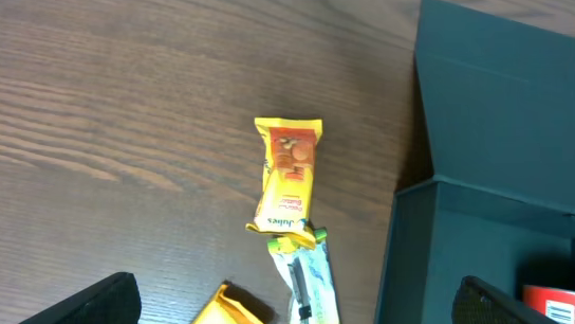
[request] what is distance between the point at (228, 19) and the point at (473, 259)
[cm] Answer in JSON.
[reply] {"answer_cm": 35.4}
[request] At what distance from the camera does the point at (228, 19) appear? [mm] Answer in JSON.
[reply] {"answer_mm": 373}
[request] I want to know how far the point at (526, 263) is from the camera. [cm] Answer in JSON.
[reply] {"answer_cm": 33.9}
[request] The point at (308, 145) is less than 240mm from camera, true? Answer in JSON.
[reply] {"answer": false}
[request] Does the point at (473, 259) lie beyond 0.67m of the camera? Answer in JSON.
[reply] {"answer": false}
